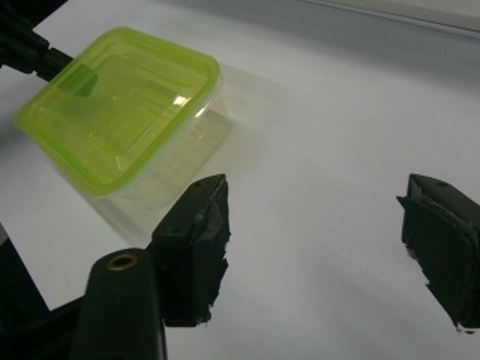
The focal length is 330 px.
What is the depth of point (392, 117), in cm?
20.5
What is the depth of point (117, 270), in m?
0.066
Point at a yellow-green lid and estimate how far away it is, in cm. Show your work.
Pixel: (134, 87)
Endpoints: (56, 162), (178, 46)
Size in pixels = sqrt((178 - 56)**2 + (162 - 46)**2) = 168 px
True size ~ 10.8 cm
Depth = focal length * true size / size in pixels = 330 * 10.8 / 168 = 21.2 cm
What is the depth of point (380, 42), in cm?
23.9
